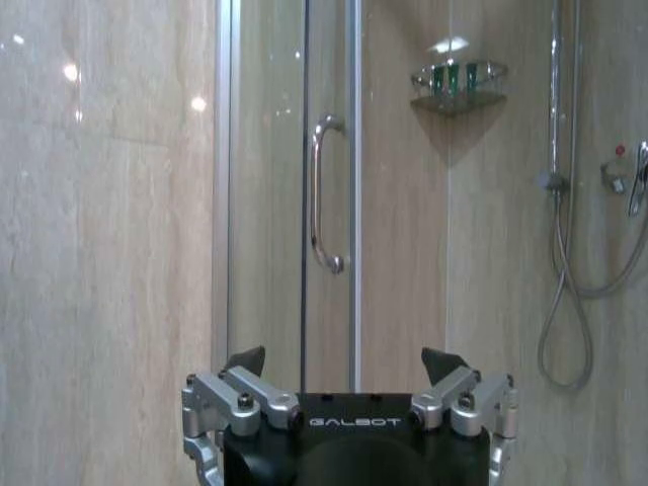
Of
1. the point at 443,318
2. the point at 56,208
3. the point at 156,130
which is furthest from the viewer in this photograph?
the point at 443,318

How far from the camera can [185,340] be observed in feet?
2.44

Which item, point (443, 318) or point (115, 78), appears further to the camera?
point (443, 318)

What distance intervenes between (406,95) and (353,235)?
0.83 meters

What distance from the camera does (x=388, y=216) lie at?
1090 mm

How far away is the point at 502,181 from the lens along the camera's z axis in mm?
1067

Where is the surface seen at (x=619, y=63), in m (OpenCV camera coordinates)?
(0.725, -0.344, 0.820)

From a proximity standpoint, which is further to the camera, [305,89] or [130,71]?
[130,71]

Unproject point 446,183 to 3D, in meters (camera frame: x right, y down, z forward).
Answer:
(0.443, -0.180, 1.238)

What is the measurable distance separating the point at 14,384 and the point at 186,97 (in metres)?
0.53

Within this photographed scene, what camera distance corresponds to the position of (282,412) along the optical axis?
12.5 cm

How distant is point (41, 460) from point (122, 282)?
0.907ft

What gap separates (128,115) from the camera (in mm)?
681

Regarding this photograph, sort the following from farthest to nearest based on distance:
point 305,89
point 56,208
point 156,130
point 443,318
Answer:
point 443,318, point 156,130, point 56,208, point 305,89

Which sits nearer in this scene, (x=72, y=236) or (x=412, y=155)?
(x=72, y=236)

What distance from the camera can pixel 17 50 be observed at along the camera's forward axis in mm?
592

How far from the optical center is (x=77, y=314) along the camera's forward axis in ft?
2.09

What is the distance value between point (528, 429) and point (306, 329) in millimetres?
885

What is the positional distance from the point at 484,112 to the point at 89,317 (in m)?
1.21

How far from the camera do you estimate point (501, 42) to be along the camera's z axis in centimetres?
107.9

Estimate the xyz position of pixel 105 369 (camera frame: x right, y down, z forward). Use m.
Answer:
(-0.455, 0.187, 0.663)

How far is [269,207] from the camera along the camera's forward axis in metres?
0.83

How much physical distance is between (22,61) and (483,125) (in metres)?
1.22
